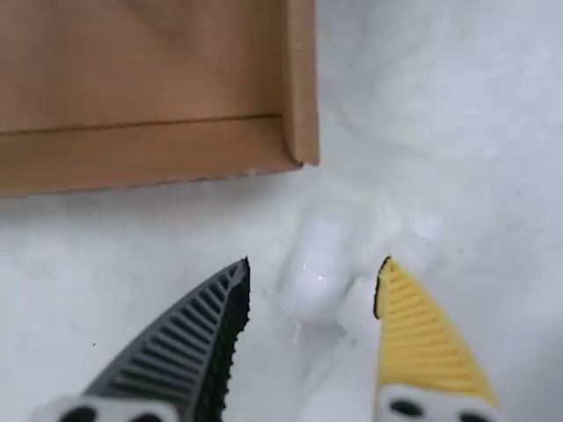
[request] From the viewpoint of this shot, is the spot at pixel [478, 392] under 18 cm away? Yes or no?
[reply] yes
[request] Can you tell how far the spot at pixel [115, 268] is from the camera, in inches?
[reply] 6.0
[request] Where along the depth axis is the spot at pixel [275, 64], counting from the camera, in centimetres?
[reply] 12.0
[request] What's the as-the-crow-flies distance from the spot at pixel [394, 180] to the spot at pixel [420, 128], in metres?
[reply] 0.019
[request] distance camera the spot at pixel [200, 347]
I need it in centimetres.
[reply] 9.2
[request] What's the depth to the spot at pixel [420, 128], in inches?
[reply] 5.3
